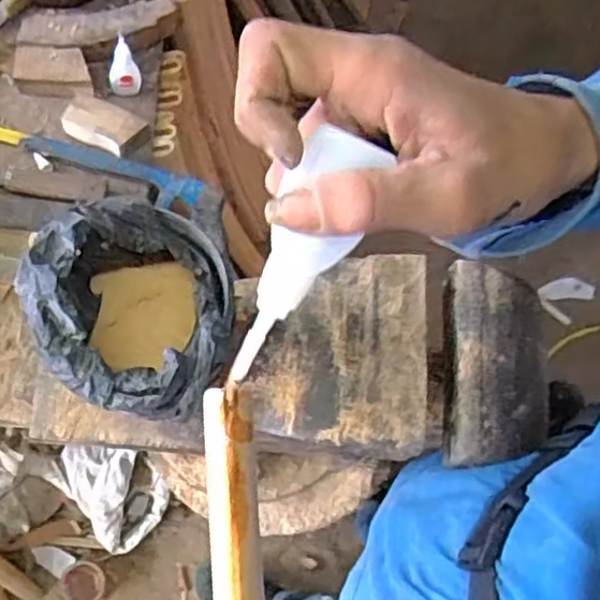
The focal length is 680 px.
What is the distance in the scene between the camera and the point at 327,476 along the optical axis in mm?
670

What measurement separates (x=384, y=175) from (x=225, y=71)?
1027mm

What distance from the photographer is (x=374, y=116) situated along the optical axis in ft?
0.777

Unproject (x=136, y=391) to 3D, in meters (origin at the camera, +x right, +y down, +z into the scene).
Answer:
(-0.100, 0.056, 0.406)

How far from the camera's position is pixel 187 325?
1.655 ft

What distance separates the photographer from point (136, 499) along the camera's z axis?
120.4 cm

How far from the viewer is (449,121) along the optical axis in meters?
0.235

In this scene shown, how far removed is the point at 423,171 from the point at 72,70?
0.670m

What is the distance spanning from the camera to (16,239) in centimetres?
72.7

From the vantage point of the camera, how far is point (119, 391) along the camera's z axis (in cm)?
40.6

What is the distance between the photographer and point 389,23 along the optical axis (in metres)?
1.889

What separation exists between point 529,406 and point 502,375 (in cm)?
3.1

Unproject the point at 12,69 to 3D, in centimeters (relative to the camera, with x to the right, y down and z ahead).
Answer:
(-34.4, -27.3, 80.2)

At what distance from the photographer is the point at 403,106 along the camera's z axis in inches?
9.14

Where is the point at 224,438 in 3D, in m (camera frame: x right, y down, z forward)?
(-0.032, 0.058, 0.277)

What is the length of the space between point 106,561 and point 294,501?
30.74 inches
